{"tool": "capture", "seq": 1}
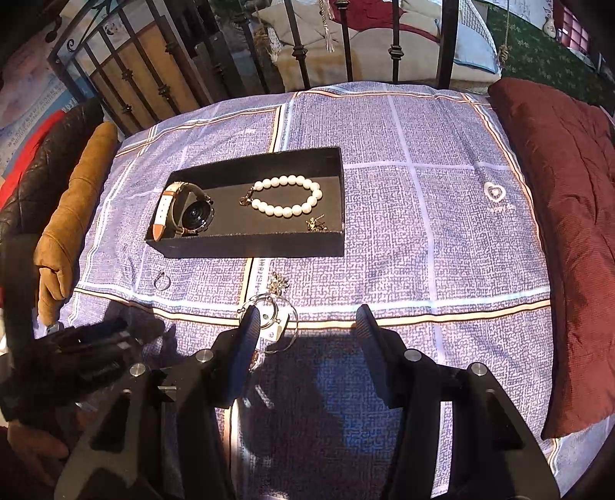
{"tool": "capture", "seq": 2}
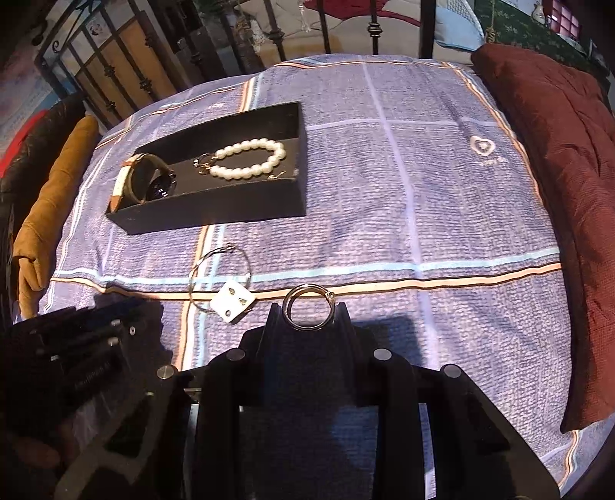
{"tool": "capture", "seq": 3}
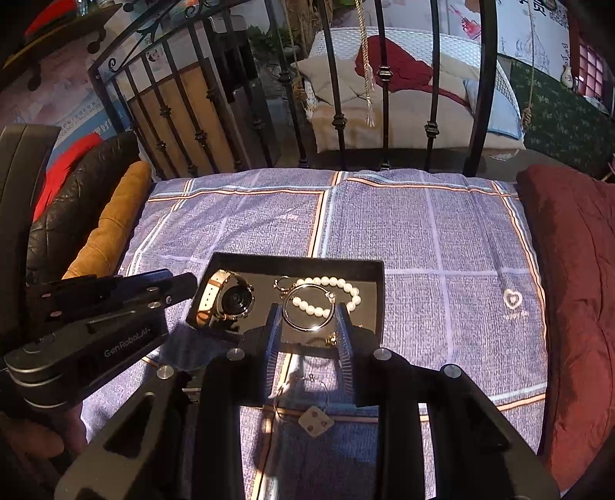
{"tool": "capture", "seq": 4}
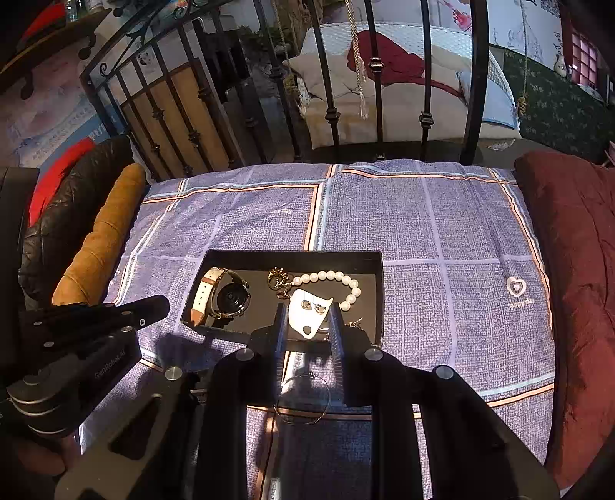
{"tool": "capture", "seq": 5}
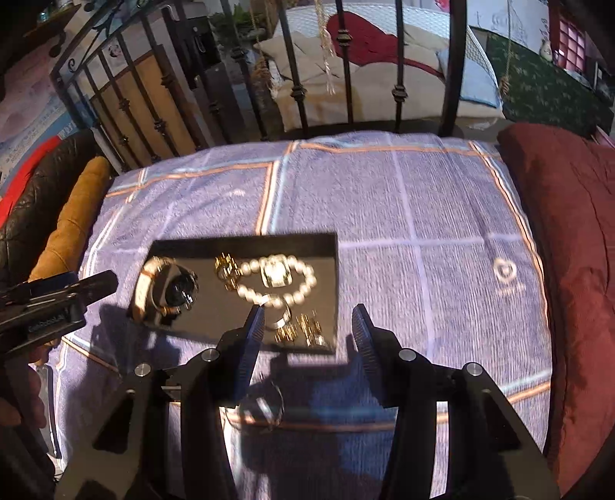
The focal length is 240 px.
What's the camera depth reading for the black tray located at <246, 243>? 8 in
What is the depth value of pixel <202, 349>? 8 in
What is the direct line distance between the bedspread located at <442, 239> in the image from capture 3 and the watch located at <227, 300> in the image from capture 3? 11 in
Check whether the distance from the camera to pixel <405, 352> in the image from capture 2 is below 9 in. Yes
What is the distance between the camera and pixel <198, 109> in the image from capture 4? 22 in
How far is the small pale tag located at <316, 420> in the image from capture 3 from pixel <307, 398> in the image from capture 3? 1 in
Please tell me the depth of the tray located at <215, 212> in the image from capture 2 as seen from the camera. 7 in
